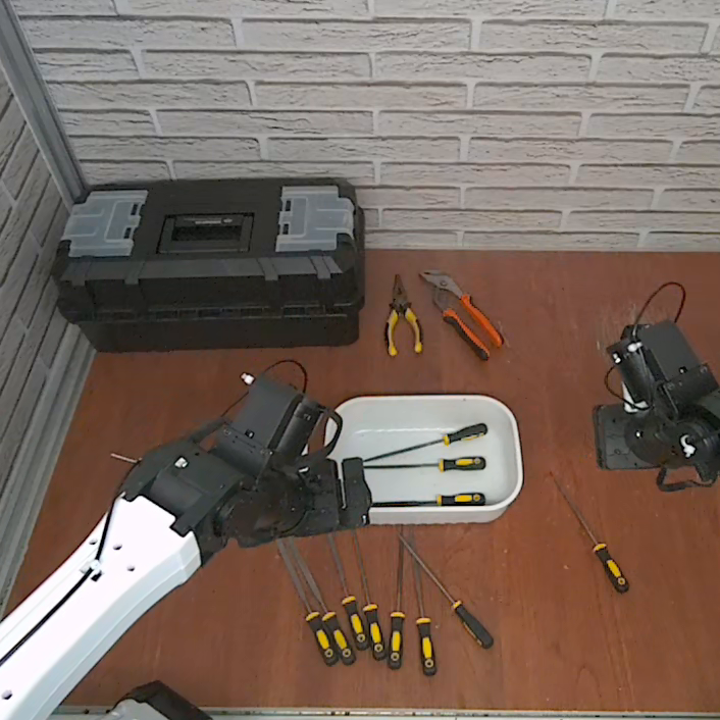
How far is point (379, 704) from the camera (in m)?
0.800
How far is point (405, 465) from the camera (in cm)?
99.5
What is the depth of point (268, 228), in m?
1.008
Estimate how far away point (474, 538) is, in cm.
91.8
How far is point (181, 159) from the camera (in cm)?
113.4
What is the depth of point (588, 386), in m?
1.070
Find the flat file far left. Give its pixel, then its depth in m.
(317, 623), 0.850 m
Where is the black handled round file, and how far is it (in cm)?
(480, 633), 84.0 cm
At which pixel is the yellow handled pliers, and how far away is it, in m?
(399, 306), 1.144 m
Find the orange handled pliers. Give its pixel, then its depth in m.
(450, 300), 1.160 m
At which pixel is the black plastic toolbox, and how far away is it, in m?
(277, 260), 0.979 m
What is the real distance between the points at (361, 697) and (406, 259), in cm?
68.3
